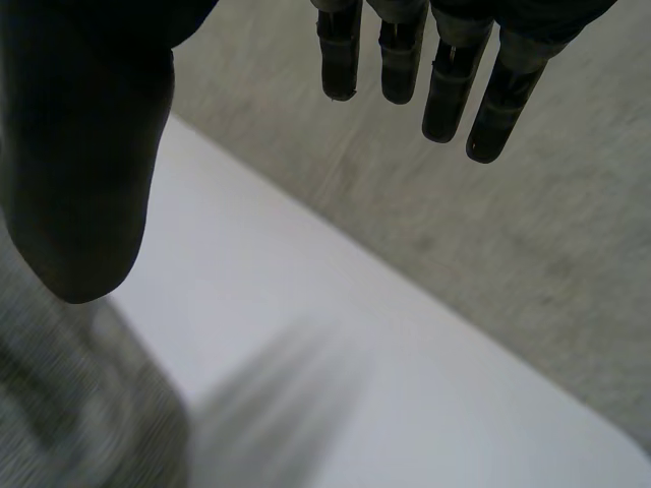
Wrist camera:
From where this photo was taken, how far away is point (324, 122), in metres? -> Around 0.705 m.
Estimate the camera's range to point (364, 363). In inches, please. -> About 17.3 in from the camera.
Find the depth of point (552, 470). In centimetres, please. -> The camera is 43.8 cm from point (552, 470).
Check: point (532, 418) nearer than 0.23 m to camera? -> no
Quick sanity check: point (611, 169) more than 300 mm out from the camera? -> yes
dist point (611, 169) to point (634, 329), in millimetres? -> Close to 235 mm.
